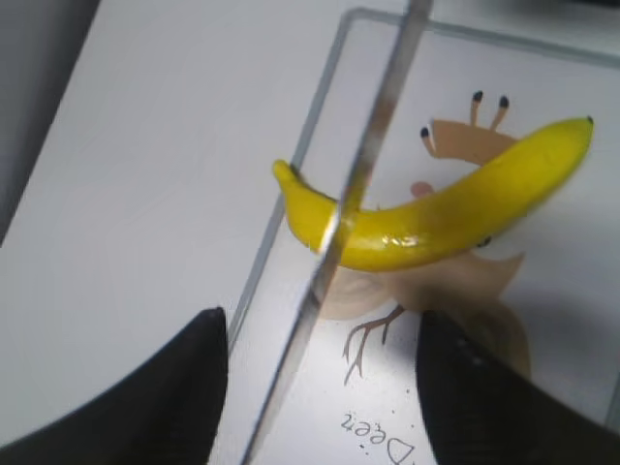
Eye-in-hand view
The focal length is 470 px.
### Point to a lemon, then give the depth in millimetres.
I don't see a lemon.

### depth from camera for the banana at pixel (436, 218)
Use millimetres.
Close to 257 mm.

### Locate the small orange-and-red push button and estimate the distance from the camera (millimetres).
I can't see the small orange-and-red push button here.

